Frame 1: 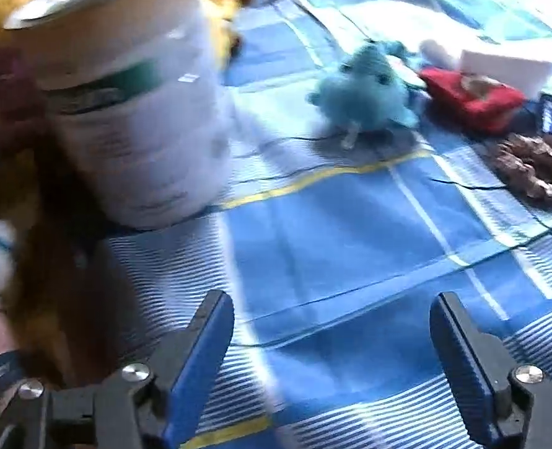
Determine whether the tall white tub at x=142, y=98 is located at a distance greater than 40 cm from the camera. no
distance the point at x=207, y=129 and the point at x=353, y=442 20.3 cm
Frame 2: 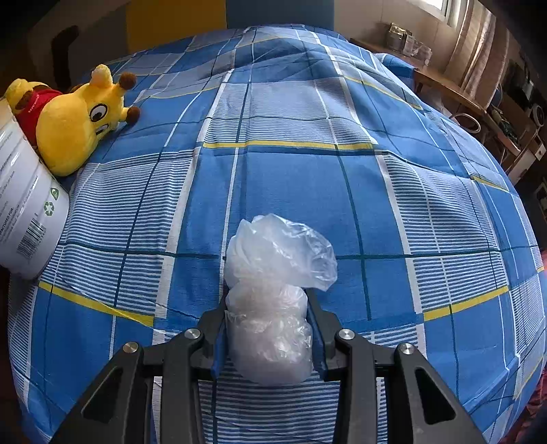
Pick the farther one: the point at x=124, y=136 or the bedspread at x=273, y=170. the point at x=124, y=136
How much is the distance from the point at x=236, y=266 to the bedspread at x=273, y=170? 9.6 cm
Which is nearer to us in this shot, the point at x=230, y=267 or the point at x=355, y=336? the point at x=355, y=336
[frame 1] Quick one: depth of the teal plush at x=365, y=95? 26.8 cm
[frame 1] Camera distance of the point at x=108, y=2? 14.8 cm
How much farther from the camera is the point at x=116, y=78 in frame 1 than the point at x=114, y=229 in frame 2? 3.7 cm
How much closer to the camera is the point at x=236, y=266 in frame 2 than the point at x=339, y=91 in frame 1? 17.1 cm
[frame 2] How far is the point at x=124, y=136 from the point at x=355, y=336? 30.8 cm
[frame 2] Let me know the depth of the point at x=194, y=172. 16.5 cm
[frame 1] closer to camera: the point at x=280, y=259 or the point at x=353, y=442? the point at x=353, y=442
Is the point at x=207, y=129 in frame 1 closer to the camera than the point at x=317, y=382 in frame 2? no
